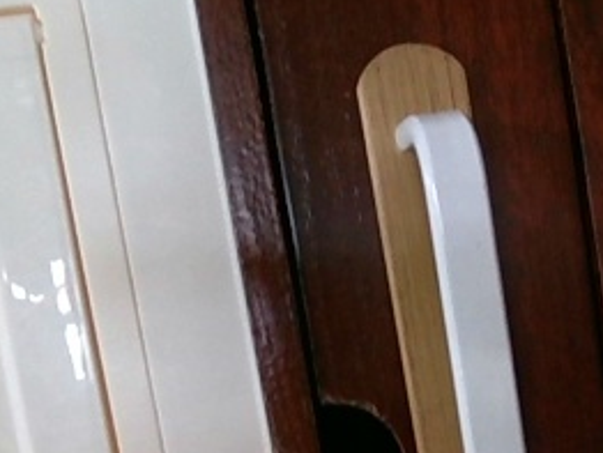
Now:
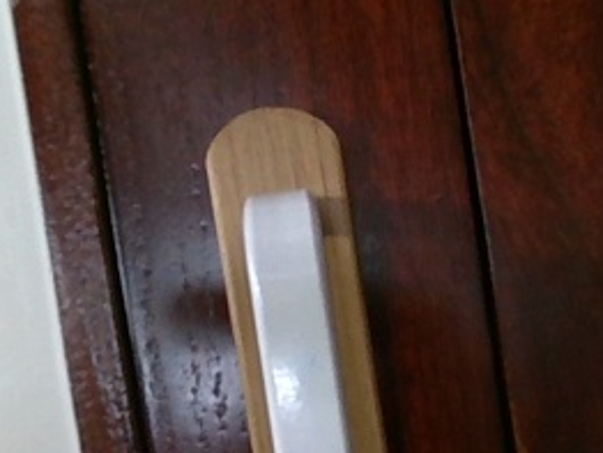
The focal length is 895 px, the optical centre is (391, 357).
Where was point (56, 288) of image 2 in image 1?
[230, 197]
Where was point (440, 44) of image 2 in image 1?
out of view
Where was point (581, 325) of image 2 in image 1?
out of view
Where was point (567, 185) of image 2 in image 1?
out of view
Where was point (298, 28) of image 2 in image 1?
out of view
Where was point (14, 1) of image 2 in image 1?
out of view
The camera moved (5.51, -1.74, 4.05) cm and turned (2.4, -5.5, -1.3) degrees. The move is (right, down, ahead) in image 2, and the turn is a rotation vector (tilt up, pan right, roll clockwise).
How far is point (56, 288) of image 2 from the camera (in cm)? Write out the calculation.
In image 1: (230, 197)
Lens distortion: small
Without the rotation = (230, 197) rotated by (-2.4, 5.5, 1.3) degrees = (321, 235)
Shift in x = 321 - 56 = 265 px
Pixels from centre = 321 - 391 = -70 px
Depth = (focal length × move right - pixels from centre × move ahead) / shift = (895 × 5.51 - (-70) × 4.05) / 265 = (4931.45 - (-283.5)) / 265 = 5214.95 / 265 = 19.7 cm
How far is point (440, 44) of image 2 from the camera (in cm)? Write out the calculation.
In image 1: out of view, so can't triangulate
Depth by eye ≈ 19.6 cm
